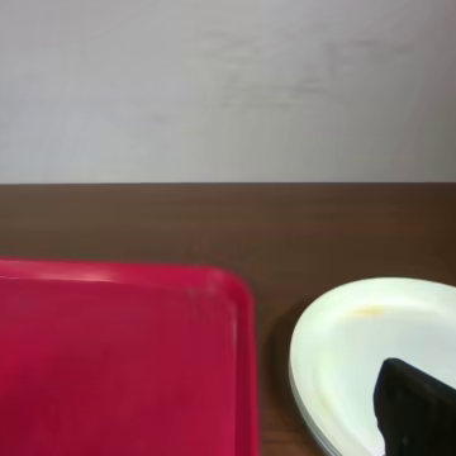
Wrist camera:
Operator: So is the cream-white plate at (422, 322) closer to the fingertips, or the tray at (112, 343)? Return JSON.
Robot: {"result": "tray"}
